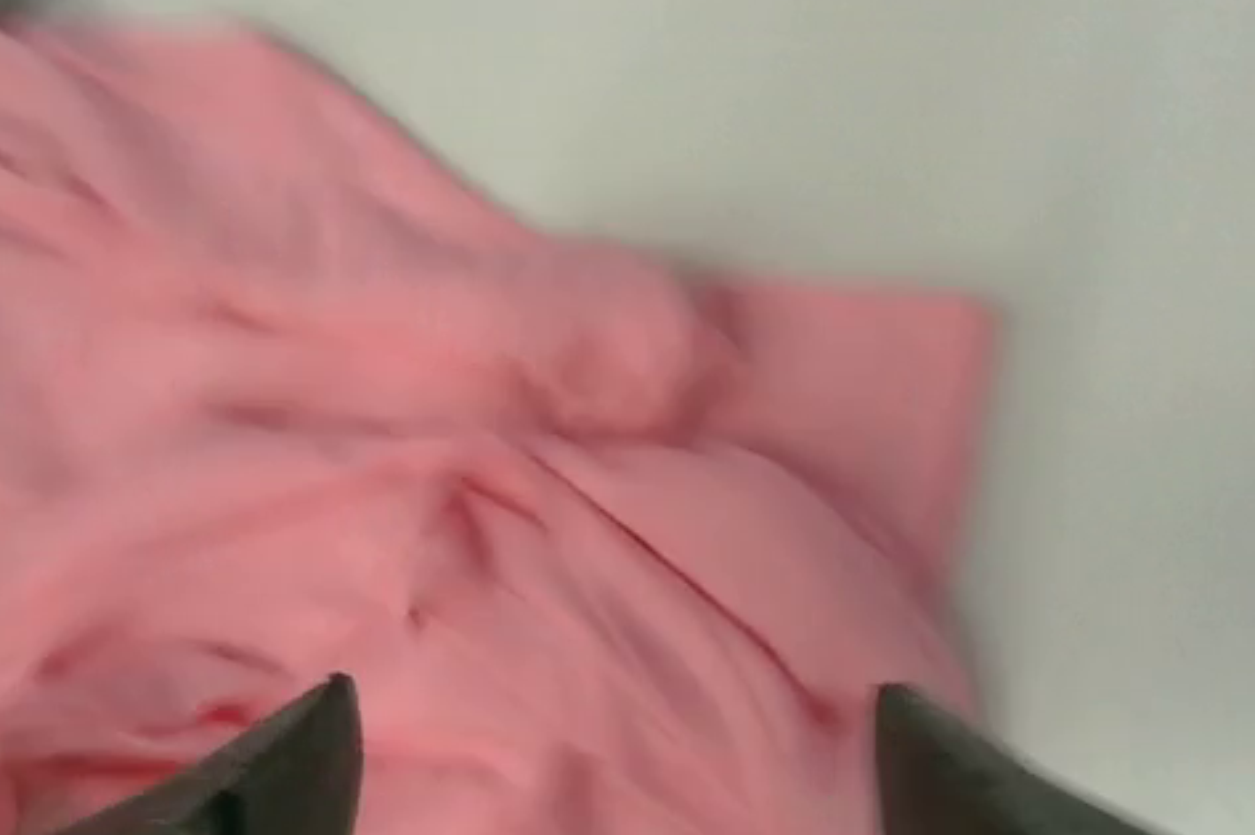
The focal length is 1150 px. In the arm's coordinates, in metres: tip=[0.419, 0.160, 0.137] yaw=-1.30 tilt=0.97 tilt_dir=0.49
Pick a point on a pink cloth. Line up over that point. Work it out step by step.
Pink cloth: pixel (83, 414)
Where the gripper would land: (775, 675)
Offset right in the picture ≈ -0.201 m
Offset up in the picture ≈ 0.070 m
Picture right, in the arm's axes = (cos(yaw), sin(yaw)) = (cos(-1.30), sin(-1.30)) = (0.267, -0.964)
Picture up, in the arm's axes = (-sin(yaw), cos(yaw)) = (0.964, 0.267)
Move = offset right × picture right + offset up × picture up = -0.201 × (0.267, -0.964) + 0.070 × (0.964, 0.267) = (0.014, 0.212) m
New position = tip + move = (0.419, 0.160) + (0.014, 0.212) = (0.433, 0.372) m
Length of the move = √(0.014² + 0.212²) = 0.212 m
Lined up already (within 0.02 m)? 0.212 ≥ 0.02, so no
